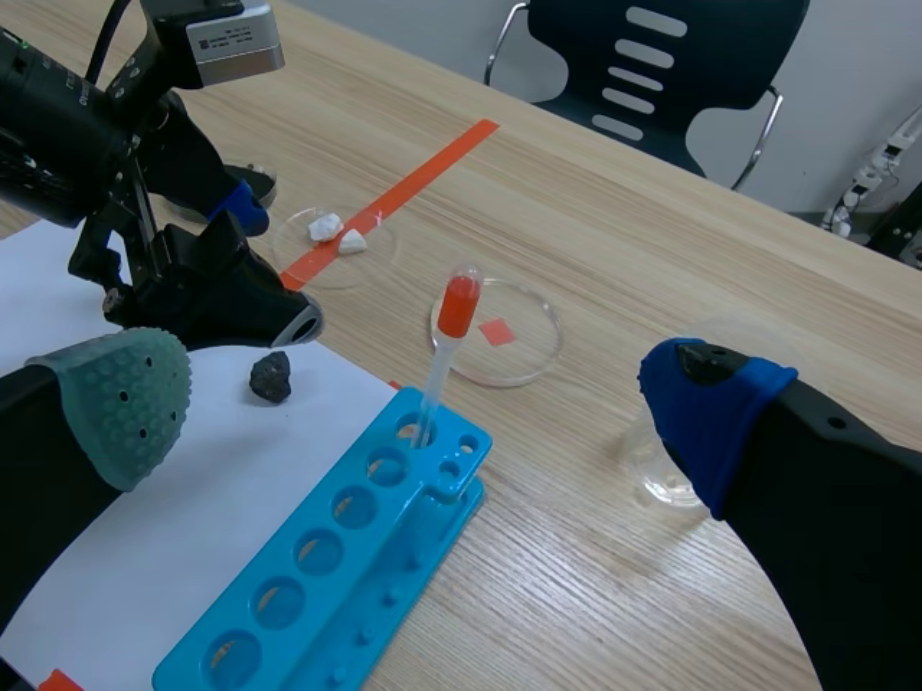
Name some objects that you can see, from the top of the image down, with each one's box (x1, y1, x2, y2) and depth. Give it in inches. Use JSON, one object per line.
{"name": "black chair", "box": [484, 0, 810, 190], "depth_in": 37.9}
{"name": "red tape strip", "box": [281, 119, 498, 291], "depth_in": 16.5}
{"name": "clear petri dish", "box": [268, 206, 398, 291], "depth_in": 16.6}
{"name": "white rock", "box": [308, 213, 343, 242], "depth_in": 16.4}
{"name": "white paper sheet", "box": [0, 223, 393, 691], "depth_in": 10.2}
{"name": "white rock", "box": [339, 229, 367, 255], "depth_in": 16.4}
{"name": "clear petri dish", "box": [431, 278, 563, 387], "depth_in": 15.5}
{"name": "clear petri dish", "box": [622, 317, 821, 510], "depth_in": 13.3}
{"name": "black rock", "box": [249, 351, 291, 403], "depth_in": 12.9}
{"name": "blue test tube rack", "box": [153, 389, 491, 691], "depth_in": 8.1}

